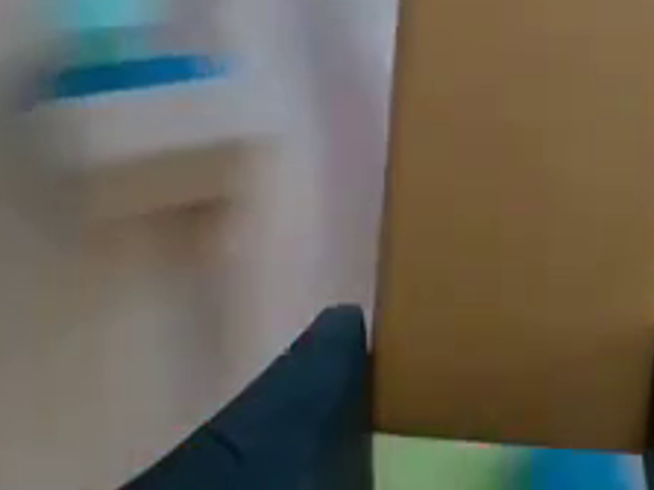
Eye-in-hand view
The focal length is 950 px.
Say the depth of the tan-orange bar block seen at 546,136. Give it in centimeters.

9.2

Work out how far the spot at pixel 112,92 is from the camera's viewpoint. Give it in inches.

12.1

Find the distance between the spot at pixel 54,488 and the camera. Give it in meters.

0.258

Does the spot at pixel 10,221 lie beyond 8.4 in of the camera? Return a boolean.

True

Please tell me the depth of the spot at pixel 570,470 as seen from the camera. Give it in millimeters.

246

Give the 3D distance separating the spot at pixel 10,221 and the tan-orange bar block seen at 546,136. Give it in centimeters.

24.6

